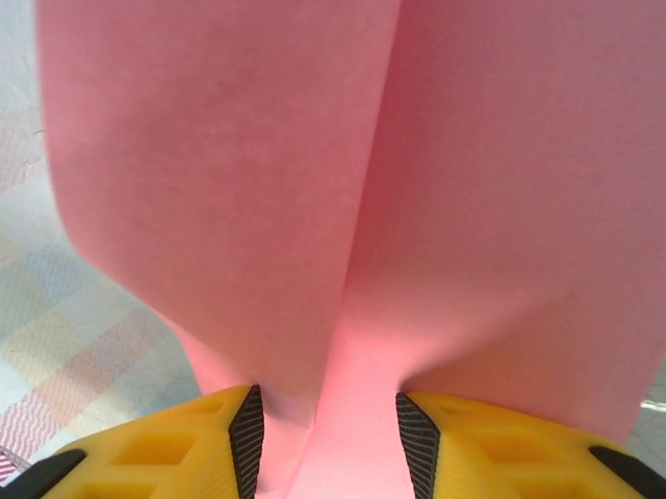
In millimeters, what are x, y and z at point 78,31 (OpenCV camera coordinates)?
(-43, -38, 70)

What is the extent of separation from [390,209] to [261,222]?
0.03 m

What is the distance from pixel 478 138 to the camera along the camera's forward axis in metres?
0.05

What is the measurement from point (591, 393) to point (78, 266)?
14.2 cm

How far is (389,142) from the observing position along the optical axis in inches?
2.35

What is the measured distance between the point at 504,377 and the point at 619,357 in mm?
18

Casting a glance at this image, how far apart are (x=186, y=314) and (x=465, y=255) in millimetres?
65

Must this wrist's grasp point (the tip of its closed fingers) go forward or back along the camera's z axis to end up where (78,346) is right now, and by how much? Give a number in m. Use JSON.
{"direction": "forward", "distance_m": 0.083}

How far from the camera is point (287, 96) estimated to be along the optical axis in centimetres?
6.2

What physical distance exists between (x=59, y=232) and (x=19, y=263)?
0.161 ft

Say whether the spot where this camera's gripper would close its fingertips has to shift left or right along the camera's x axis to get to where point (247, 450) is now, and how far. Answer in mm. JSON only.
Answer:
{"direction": "left", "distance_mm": 17}

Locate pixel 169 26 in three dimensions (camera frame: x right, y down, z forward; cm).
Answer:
(-2.5, -3.5, 6.3)

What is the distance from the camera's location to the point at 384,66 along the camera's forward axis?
0.178 feet

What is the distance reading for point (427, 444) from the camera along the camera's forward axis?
75mm

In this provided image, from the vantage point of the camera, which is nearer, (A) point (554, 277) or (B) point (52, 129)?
(A) point (554, 277)

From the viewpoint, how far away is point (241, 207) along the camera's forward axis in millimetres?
75

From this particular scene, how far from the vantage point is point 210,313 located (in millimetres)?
92

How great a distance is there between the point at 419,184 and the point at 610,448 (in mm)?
49

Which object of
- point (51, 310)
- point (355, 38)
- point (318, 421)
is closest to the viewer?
point (355, 38)

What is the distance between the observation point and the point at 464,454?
60 mm

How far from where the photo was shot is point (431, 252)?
6.6 cm

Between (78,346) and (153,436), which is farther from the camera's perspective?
(78,346)

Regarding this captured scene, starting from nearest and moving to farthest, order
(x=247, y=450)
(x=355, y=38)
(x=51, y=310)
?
(x=355, y=38), (x=247, y=450), (x=51, y=310)

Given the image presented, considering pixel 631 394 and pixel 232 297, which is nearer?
pixel 631 394

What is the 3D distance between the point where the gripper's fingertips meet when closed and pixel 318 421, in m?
0.01

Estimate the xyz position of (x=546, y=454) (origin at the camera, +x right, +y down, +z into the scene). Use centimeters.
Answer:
(3.3, 3.1, 6.1)

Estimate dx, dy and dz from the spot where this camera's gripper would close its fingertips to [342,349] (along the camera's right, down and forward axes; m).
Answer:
(0.002, -0.015, -0.008)
